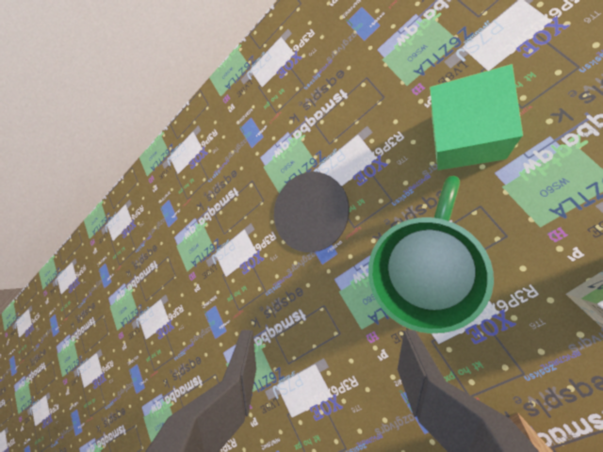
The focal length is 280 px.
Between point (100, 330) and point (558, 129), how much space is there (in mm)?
622

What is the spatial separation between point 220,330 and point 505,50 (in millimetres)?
405

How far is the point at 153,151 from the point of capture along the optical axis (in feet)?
1.437

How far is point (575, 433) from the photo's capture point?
0.203 metres

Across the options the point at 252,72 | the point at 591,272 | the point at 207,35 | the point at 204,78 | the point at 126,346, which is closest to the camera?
the point at 591,272

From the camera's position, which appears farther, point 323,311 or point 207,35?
point 207,35

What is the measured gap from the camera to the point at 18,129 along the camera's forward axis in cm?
47.5

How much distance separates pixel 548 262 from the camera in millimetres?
218

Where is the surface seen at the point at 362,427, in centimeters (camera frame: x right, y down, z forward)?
(5.7, 19.0, 26.7)

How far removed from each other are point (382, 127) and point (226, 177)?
0.658ft

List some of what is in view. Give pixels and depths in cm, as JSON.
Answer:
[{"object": "mug", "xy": [431, 271], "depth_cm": 24.9}, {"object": "cube", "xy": [476, 119], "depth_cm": 20.3}, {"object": "coaster", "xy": [311, 212], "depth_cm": 30.6}]

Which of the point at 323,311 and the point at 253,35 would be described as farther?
the point at 253,35

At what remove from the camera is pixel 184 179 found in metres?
0.402

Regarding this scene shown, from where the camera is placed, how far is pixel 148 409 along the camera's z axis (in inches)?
15.42

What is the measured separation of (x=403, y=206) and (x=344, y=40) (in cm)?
19.6

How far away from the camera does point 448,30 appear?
265 mm

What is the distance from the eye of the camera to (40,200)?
609mm

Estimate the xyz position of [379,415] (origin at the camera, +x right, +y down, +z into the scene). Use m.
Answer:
(0.071, 0.175, 0.261)
